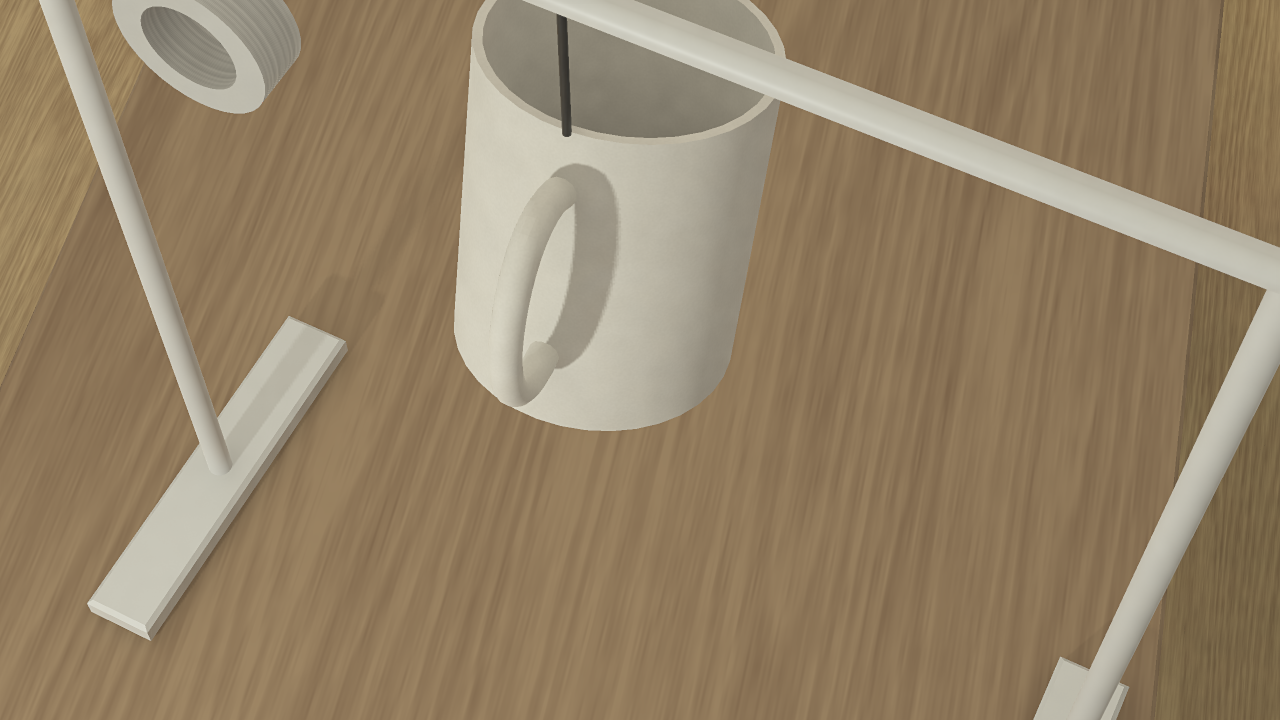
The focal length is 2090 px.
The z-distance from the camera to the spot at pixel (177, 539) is 0.885 m.
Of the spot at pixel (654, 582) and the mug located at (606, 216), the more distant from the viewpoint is the spot at pixel (654, 582).
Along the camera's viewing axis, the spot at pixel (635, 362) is 0.633 m out.
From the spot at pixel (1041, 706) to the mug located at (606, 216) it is 0.358 m.
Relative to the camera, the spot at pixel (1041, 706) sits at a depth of 0.847 m.
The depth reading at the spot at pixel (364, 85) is 1.029 m.
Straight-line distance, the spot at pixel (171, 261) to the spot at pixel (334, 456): 0.134 m.
